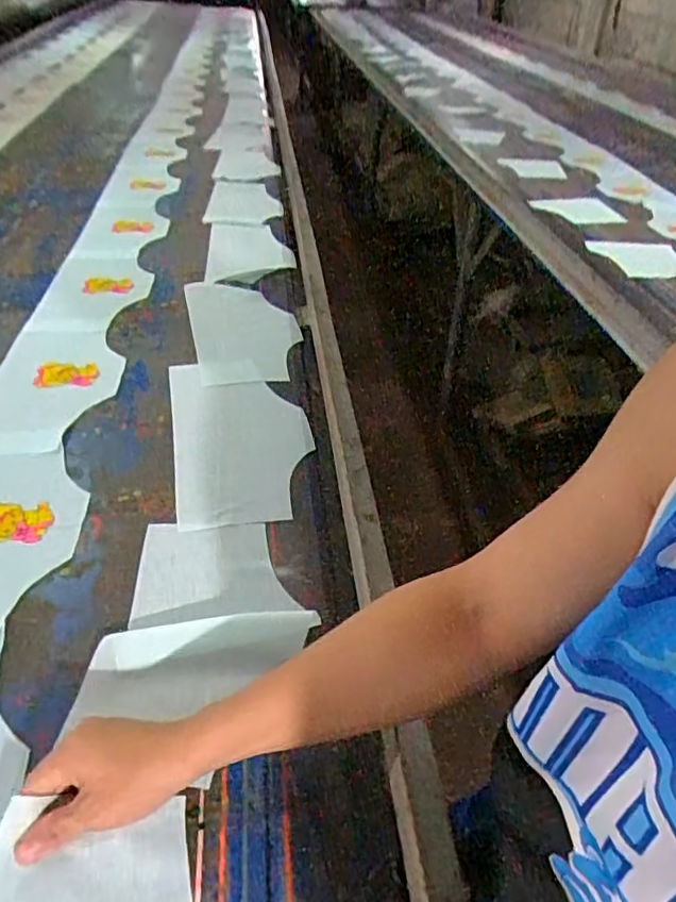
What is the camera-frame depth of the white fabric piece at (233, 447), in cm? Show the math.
Edge pixels: (195, 364), (195, 529)
True span across the view ≈ 21.8 cm
Apparent span = 529 − 364 = 165 px
Focal length ≈ 620 px
Depth = focal length × true span ÷ apparent span = 620 × 21.8 ÷ 165 = 81.9 cm
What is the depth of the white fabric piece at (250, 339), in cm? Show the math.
Edge pixels: (192, 333), (301, 333)
True span across the view ≈ 18.3 cm
Apparent span = 301 − 192 = 109 px
Depth = focal length × true span ÷ apparent span = 620 × 18.3 ÷ 109 = 104.1 cm
